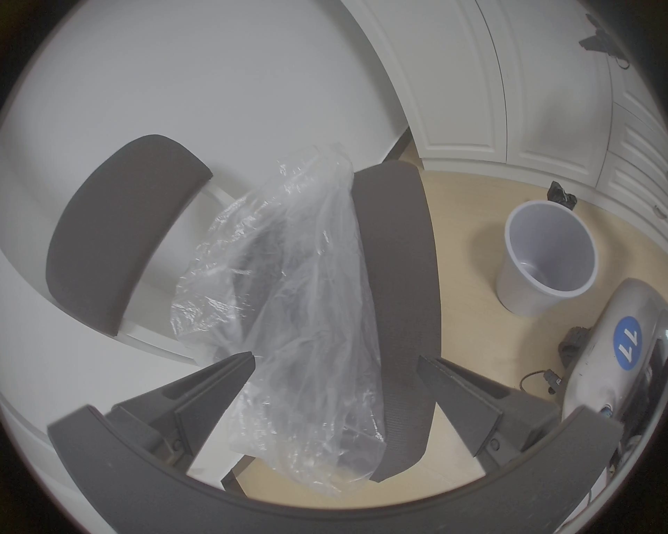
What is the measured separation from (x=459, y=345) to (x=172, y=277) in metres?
0.856

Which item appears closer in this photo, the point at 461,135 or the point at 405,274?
the point at 405,274

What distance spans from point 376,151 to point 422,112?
31.8 cm

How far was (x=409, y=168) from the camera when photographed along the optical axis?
0.747 ft

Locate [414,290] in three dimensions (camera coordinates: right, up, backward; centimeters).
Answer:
(7.0, -2.0, -14.6)

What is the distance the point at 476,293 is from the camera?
0.453 m

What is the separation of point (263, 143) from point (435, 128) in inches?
26.32

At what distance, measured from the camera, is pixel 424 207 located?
186 millimetres

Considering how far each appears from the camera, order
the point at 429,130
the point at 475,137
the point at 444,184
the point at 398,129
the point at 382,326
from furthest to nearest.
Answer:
1. the point at 398,129
2. the point at 444,184
3. the point at 429,130
4. the point at 475,137
5. the point at 382,326

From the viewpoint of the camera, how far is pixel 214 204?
17.86 inches

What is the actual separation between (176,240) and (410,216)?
57.7cm

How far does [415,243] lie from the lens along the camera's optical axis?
0.550 ft

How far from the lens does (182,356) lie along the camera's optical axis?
0.269 m

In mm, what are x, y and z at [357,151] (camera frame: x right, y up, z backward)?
(115, 538, -734)

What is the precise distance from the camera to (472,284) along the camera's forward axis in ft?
1.545

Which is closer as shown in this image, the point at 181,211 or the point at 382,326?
the point at 382,326

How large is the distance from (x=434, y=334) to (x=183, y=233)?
605 mm

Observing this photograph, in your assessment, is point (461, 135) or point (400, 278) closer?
point (400, 278)

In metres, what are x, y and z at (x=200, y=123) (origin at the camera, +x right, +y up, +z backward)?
(-0.372, 0.404, -0.342)

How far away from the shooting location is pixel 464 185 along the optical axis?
24.90 inches

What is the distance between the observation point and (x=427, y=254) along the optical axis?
0.158 metres

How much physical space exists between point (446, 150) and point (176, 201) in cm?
94.6

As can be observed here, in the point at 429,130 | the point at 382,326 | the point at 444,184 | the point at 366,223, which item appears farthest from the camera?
the point at 444,184
